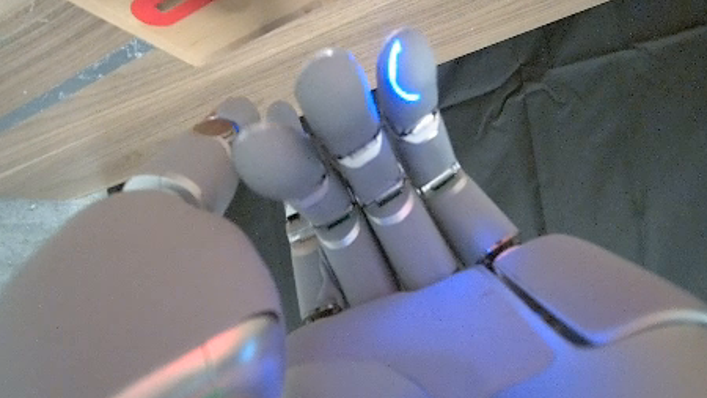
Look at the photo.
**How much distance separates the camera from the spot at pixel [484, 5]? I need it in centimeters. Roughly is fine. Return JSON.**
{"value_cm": 38}

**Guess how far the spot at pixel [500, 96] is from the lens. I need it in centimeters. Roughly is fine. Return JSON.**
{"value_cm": 48}

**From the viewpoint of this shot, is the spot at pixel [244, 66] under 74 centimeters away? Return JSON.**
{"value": true}

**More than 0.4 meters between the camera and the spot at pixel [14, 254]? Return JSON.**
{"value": true}

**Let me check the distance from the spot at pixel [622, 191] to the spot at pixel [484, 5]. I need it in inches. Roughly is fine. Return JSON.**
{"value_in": 11}

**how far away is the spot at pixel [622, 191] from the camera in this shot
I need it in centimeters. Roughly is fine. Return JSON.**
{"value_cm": 44}

